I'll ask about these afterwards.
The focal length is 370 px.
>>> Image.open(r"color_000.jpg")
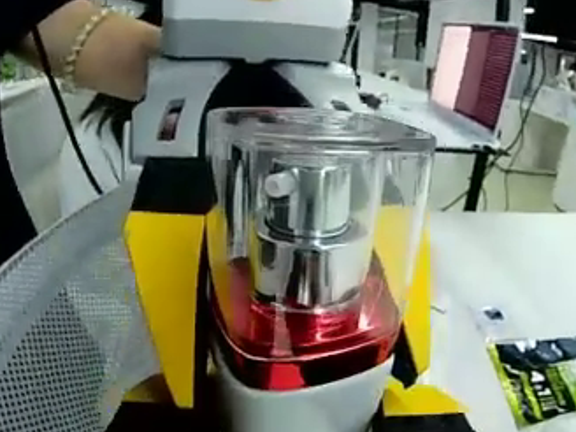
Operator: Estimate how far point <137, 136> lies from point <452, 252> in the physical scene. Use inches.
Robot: Around 20.7 inches
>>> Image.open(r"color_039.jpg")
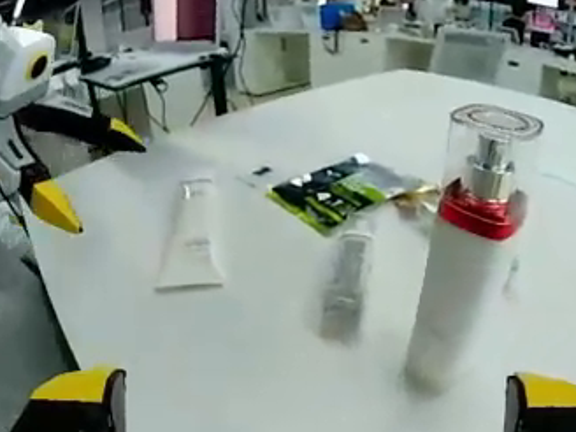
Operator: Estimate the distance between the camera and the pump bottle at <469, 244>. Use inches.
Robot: Around 5.9 inches
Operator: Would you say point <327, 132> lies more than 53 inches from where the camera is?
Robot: No
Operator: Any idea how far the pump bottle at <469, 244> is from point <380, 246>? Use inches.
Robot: Around 7.6 inches
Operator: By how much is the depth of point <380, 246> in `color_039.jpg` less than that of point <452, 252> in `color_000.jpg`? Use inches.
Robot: 7.6 inches
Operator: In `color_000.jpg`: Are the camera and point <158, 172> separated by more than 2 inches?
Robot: Yes
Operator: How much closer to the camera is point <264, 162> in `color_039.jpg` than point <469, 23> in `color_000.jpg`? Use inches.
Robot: 7.0 inches
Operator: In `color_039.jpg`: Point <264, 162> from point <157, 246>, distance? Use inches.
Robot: Around 8.6 inches
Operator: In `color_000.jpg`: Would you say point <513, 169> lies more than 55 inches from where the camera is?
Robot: Yes
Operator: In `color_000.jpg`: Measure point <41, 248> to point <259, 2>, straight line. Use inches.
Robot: Around 7.3 inches
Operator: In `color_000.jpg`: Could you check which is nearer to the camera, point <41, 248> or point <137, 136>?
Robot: Point <137, 136>
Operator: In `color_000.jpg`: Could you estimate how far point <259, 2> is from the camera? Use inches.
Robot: Around 4.8 inches
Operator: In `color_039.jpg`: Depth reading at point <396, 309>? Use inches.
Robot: Around 10.6 inches
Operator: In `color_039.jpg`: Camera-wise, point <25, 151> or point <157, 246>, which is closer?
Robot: Point <25, 151>
